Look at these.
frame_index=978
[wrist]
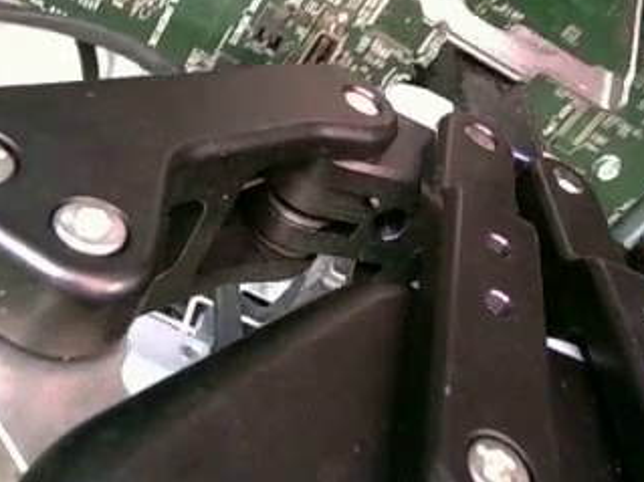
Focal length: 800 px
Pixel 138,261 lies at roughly 7.3cm from the camera.
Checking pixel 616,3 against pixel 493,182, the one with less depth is pixel 493,182.
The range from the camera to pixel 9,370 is 7.2cm.
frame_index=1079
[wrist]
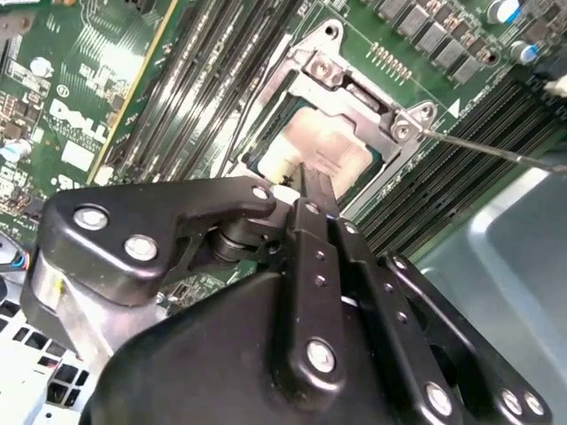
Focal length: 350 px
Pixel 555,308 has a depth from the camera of 13.5cm.
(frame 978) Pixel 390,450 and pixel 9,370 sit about 3.3cm from each other.
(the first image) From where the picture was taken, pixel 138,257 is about 7.3cm away.
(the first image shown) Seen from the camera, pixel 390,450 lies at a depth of 7.1cm.
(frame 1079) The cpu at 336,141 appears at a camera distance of 15.9cm.
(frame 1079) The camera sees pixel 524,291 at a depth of 14.8cm.
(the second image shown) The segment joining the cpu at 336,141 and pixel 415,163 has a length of 4.3cm.
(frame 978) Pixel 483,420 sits 6.7cm from the camera.
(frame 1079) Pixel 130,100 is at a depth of 12.7cm.
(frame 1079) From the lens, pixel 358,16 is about 13.8cm away.
